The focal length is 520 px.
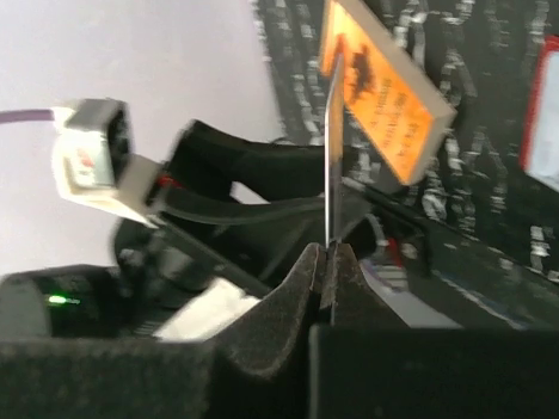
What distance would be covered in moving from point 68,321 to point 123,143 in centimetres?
10.8

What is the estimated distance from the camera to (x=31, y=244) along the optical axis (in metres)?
0.794

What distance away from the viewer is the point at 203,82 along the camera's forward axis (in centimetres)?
81.3

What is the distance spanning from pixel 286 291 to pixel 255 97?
77.6 cm

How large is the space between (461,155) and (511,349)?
1.443ft

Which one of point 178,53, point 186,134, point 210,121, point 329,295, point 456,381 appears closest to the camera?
point 456,381

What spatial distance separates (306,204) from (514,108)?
0.609 feet

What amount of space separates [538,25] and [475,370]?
353 millimetres

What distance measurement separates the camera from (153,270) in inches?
13.96

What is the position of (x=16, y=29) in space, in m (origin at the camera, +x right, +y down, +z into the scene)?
(-0.330, -0.229, 0.697)

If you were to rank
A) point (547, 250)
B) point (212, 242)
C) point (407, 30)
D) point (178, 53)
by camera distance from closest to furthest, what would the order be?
point (212, 242) → point (547, 250) → point (407, 30) → point (178, 53)

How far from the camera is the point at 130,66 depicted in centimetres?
76.5

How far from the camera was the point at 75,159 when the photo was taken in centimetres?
30.9

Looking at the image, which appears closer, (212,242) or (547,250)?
(212,242)

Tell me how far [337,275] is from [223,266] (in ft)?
0.666

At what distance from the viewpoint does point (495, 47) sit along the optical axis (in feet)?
1.176

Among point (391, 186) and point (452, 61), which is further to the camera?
point (391, 186)

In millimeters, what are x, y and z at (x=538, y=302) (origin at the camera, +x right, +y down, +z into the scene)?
(223, 81, 422)

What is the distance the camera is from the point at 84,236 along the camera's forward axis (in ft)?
2.691

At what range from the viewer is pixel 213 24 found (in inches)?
31.05

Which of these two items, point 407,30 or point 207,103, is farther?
point 207,103

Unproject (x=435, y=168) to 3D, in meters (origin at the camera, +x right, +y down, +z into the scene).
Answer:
(0.151, -0.039, 0.486)

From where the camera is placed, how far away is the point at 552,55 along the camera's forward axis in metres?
0.304
